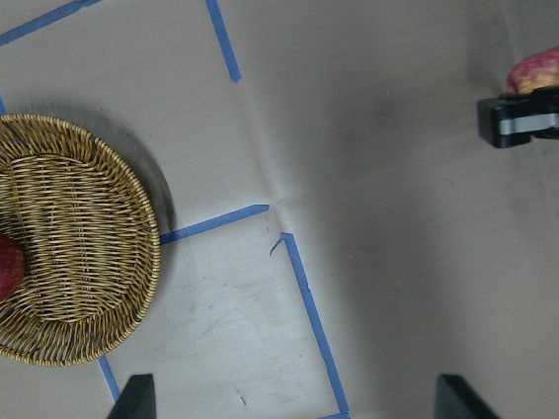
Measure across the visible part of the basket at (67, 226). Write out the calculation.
Actual size ~ 25.0 cm
Edges: (44, 117), (44, 365)
Size in pixels = 365 - 117 = 248 px
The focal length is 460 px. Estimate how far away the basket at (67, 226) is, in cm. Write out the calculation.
Depth = focal length * actual size / size in pixels = 460 * 25.0 / 248 = 46.4 cm
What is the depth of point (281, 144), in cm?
44.0
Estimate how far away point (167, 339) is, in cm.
49.7
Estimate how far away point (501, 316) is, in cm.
45.2
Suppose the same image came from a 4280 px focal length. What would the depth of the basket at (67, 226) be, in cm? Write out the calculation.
Depth = focal length * actual size / size in pixels = 4280 * 25.0 / 248 = 431.5 cm
